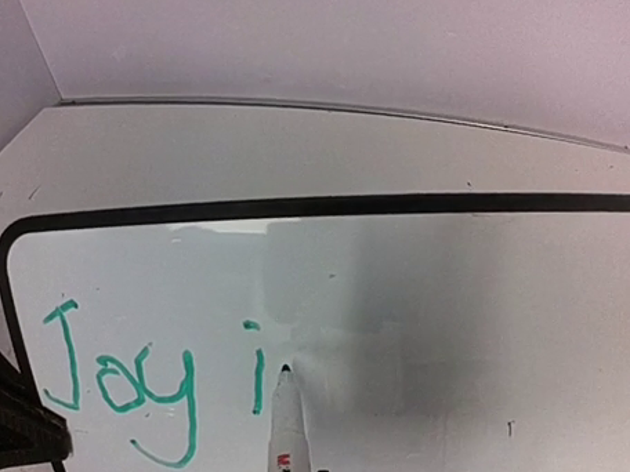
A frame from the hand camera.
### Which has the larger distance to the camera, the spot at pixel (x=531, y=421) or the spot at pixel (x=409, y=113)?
the spot at pixel (x=409, y=113)

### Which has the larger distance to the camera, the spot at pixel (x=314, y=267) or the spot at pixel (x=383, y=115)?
the spot at pixel (x=383, y=115)

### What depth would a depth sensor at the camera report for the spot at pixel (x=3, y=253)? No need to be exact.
15 cm

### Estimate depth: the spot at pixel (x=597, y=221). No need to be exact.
13 cm

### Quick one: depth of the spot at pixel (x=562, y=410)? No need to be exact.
15 cm

